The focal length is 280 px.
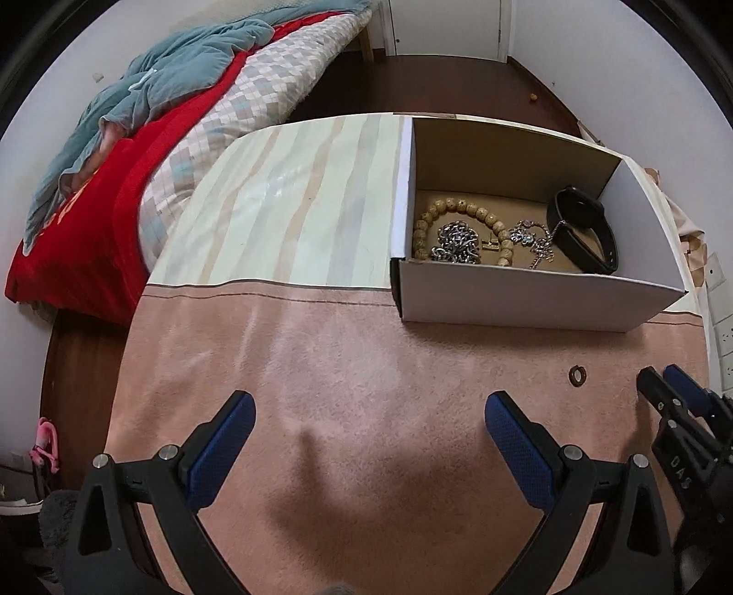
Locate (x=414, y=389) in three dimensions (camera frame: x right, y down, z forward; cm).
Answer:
(2.5, 4.5, 15.3)

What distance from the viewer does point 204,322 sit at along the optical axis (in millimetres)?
187

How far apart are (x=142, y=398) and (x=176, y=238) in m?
0.160

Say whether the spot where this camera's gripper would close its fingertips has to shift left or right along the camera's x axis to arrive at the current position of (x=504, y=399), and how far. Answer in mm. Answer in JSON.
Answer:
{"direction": "right", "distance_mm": 55}

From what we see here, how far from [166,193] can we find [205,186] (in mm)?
52

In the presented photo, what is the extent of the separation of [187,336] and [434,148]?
23.0 cm

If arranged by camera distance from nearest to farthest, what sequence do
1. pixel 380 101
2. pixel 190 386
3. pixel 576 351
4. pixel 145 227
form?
1. pixel 576 351
2. pixel 190 386
3. pixel 145 227
4. pixel 380 101

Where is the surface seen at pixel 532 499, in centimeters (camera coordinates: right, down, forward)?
(5.1, 5.9, 6.2)

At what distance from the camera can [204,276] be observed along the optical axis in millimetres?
205

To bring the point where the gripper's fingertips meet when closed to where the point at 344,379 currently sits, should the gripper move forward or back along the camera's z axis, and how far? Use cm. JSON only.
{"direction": "forward", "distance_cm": 2.9}

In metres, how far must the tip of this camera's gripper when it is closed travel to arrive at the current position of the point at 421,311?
0.049

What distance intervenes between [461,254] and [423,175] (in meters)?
0.071

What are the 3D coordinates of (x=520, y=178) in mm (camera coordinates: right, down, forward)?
(116, -102, 176)

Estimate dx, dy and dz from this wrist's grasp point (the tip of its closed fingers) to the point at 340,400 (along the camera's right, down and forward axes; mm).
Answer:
(-16, 17, 25)

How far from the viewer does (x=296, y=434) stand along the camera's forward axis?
0.150 m

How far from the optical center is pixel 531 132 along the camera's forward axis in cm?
13.8

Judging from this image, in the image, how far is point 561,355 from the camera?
0.480 ft

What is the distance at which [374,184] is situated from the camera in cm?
21.8

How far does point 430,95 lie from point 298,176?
1.305 meters

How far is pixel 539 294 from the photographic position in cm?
11.4

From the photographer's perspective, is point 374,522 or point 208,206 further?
point 208,206

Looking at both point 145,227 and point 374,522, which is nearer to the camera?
point 374,522

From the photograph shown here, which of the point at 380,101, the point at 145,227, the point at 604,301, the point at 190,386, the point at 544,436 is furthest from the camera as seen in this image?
the point at 380,101

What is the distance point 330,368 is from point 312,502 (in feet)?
0.273

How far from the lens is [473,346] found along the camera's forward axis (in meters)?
0.158

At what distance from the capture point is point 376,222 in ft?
0.662

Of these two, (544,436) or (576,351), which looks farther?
(576,351)
